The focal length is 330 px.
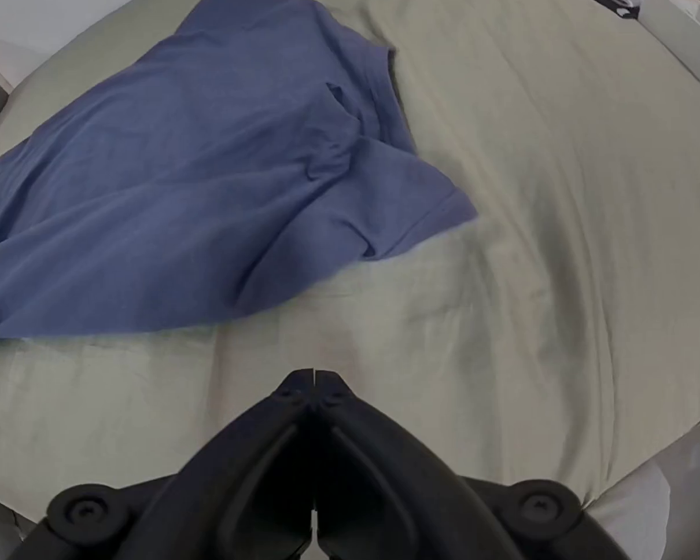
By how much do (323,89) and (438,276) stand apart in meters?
0.170

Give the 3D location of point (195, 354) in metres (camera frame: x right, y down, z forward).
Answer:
(-0.088, 0.046, 0.175)

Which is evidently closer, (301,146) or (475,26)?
(301,146)

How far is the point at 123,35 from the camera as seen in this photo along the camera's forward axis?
1.368 ft

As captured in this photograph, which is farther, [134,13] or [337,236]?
[134,13]

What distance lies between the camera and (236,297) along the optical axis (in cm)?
18.0

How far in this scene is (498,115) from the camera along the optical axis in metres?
0.204

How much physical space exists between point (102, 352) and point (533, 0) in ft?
1.866

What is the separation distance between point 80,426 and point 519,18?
0.553 metres

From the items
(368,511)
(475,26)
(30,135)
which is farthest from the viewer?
(30,135)

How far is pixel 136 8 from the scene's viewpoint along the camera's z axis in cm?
49.7

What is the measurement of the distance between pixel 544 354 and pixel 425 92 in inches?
7.67

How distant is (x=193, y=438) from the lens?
16.0 centimetres

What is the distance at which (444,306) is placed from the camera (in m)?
0.166

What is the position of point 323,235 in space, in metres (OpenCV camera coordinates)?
(-0.015, -0.025, 0.184)

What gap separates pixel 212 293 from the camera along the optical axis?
0.578 ft

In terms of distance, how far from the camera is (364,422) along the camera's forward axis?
80 mm

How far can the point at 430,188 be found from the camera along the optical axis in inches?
7.42

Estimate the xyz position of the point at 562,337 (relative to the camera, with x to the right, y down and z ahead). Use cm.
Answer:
(11.2, 3.3, 15.2)

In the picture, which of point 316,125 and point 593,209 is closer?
point 593,209

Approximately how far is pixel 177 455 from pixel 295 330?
10.5 centimetres

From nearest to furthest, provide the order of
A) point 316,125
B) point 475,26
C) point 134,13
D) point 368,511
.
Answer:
point 368,511 < point 316,125 < point 475,26 < point 134,13

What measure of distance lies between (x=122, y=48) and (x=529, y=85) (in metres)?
0.627
